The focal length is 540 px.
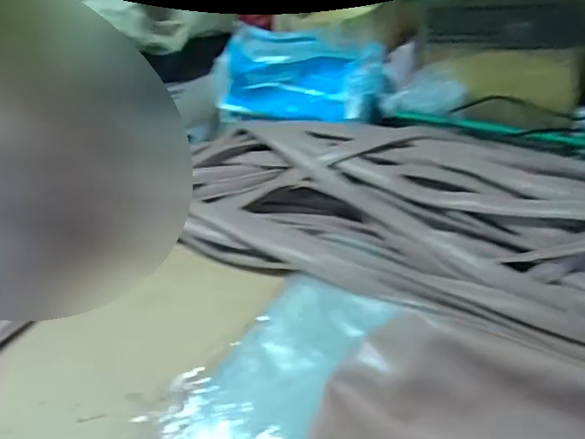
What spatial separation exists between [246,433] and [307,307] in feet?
0.47

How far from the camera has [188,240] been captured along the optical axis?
62.0cm

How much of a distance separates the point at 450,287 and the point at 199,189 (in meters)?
0.33

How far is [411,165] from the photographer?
0.59 meters

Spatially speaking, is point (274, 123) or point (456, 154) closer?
point (456, 154)

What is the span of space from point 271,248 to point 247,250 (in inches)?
1.10

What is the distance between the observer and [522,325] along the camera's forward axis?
474mm

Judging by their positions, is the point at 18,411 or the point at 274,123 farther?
the point at 274,123

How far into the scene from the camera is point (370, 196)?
58.8 cm

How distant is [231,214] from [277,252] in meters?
0.08

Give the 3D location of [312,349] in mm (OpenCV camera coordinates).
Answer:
(18, 121, 499)

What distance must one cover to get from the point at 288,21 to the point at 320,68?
125mm

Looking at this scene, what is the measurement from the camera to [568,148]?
63.3 cm

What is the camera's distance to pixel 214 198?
2.151ft

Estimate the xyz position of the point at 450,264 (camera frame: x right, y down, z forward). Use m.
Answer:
(0.153, 0.044, 0.522)

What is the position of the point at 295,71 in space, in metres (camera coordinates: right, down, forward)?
(0.003, -0.197, 0.716)

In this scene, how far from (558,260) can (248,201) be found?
0.34 meters

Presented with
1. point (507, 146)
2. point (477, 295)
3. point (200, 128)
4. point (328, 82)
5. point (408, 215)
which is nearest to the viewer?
point (477, 295)

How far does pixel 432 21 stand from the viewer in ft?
2.21

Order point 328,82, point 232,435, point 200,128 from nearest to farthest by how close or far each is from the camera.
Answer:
1. point 232,435
2. point 328,82
3. point 200,128

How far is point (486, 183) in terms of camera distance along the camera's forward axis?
0.56m

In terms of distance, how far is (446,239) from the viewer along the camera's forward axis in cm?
53.9

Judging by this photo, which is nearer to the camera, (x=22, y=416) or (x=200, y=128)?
(x=22, y=416)
